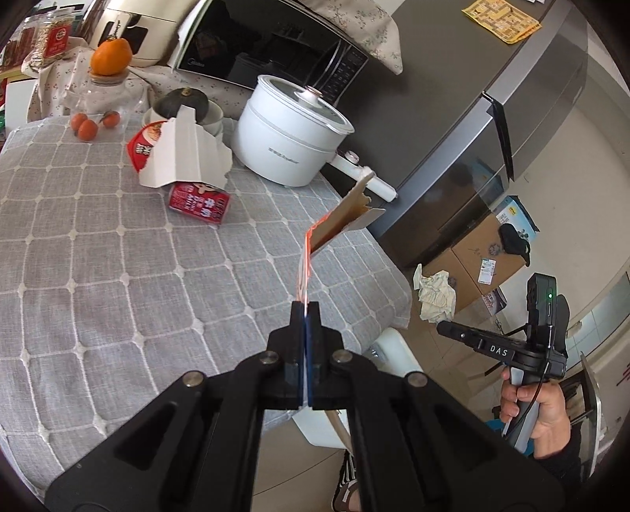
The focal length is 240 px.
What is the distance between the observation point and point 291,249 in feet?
1.337

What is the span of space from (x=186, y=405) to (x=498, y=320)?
114.51 inches

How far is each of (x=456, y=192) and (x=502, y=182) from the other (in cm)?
49.3

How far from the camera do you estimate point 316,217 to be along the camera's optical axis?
1.672 ft

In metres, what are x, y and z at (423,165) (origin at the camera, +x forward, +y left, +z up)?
(0.601, -0.336, 0.235)

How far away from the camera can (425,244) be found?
1.042 metres

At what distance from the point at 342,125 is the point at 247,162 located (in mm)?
207

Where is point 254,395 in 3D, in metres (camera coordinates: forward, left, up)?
(0.061, 0.015, -0.043)

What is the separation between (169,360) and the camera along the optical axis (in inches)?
7.68

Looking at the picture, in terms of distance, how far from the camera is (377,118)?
2.325 feet

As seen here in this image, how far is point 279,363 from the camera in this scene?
0.255 ft

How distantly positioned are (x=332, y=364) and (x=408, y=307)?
0.529 metres

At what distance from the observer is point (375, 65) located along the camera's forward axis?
2.264 feet

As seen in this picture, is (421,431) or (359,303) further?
(359,303)

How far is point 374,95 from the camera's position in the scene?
710 millimetres

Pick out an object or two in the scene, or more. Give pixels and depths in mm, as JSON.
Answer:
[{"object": "red can", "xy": [199, 203], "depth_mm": 305}, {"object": "microwave", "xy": [272, 43], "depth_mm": 413}, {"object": "white electric pot", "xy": [293, 138], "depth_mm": 415}, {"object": "grey checked cloth", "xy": [118, 276], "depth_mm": 211}, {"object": "dark squash", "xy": [180, 101], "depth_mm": 340}, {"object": "folded white paper sheet", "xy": [185, 158], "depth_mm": 302}]

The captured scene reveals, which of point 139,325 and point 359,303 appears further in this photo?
point 359,303

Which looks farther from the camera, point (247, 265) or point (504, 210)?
point (504, 210)
